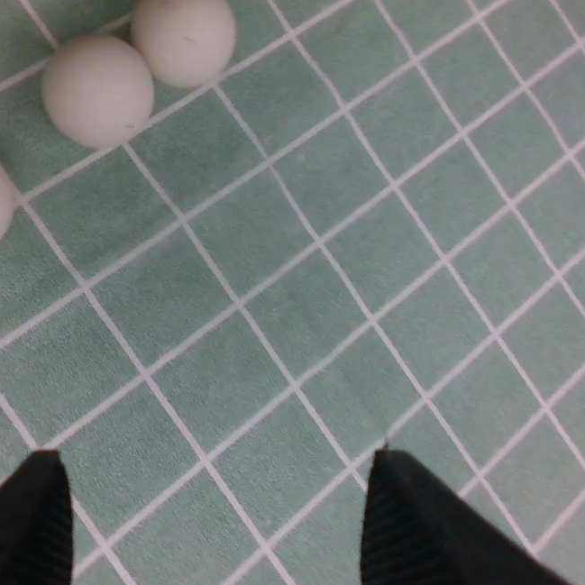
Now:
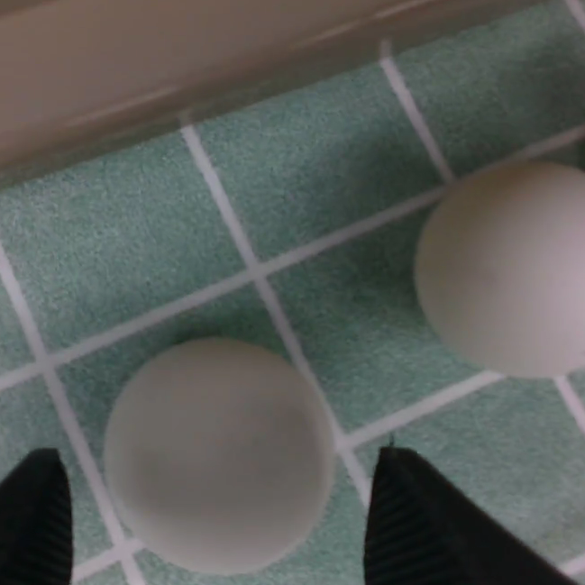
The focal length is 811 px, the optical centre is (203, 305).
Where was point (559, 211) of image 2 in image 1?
[103, 56]
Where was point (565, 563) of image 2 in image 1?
[143, 242]
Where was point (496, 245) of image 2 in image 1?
[76, 76]
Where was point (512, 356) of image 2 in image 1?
[94, 133]
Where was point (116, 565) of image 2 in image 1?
out of view
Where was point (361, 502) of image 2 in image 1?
[35, 227]
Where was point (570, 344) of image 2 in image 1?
[119, 123]
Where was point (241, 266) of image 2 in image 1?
out of view
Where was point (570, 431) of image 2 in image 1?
[138, 178]
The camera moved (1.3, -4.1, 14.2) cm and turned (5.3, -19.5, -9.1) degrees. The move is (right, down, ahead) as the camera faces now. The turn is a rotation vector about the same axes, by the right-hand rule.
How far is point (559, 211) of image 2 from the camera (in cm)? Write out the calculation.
Match in image 1: (103, 56)
Lens distortion: small
With the camera's turn undone = (103, 56) rotated by (-5.3, 19.5, 9.1) degrees = (416, 141)
Disparity in x = 416 - 559 = -143 px
Pixels from centre = 416 - 203 = 213 px
Depth = (focal length * move right - pixels from centre * move ahead) / disparity = (811 * 1.3 - 213 * 14.2) / (-143) = (1054.3 - 3024.6) / (-143) = -1970.3 / (-143) = 13.8 cm
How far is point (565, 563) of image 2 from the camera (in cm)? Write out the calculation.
Match in image 1: (143, 242)
Lens distortion: small
With the camera's turn undone = (143, 242) rotated by (-5.3, 19.5, 9.1) degrees = (428, 330)
Disparity in y = 330 - 563 = -233 px
Pixels from centre = 330 - 305 = 25 px
Depth = (focal length * move down - pixels from centre * move ahead) / disparity = (811 * (-4.1) - 25 * 14.2) / (-233) = (-3325.1 - 355) / (-233) = -3680.1 / (-233) = 15.8 cm
